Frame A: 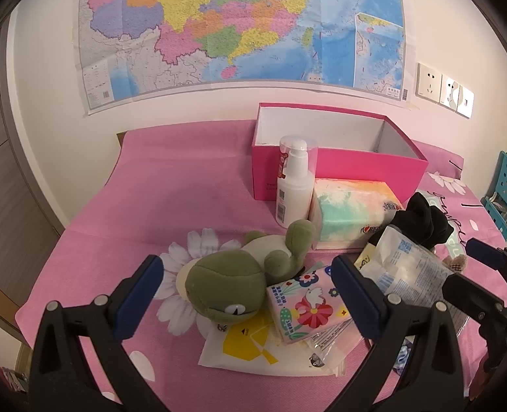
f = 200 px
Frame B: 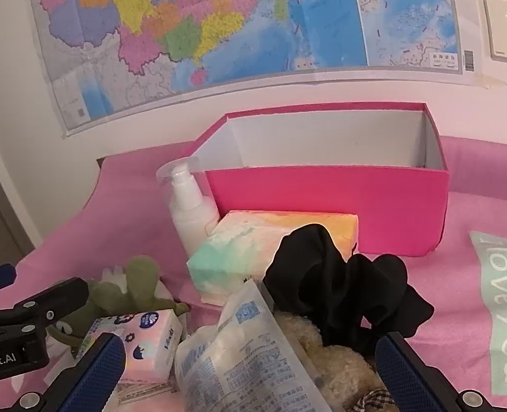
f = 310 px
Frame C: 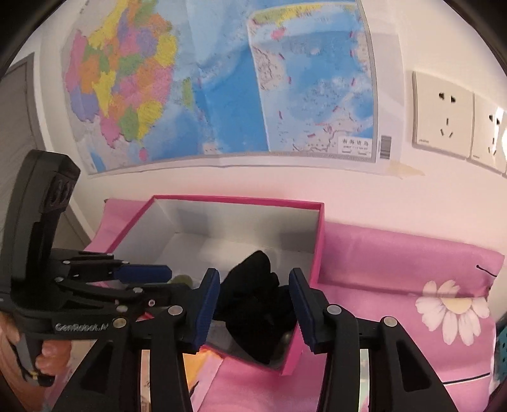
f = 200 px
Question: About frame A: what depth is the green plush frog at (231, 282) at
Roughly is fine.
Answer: Approx. 14 cm.

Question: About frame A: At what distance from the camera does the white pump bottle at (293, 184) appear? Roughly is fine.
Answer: Approx. 22 cm.

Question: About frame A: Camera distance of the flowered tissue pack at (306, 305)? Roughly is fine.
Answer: Approx. 14 cm.

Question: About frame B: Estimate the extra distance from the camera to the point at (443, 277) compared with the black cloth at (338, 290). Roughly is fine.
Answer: Approx. 7 cm.

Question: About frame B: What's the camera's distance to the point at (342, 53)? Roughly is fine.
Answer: Approx. 37 cm.

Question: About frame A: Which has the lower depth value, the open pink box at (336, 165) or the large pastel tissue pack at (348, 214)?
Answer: The large pastel tissue pack.

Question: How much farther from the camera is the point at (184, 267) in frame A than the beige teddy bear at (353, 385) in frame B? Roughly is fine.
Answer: 9 cm.

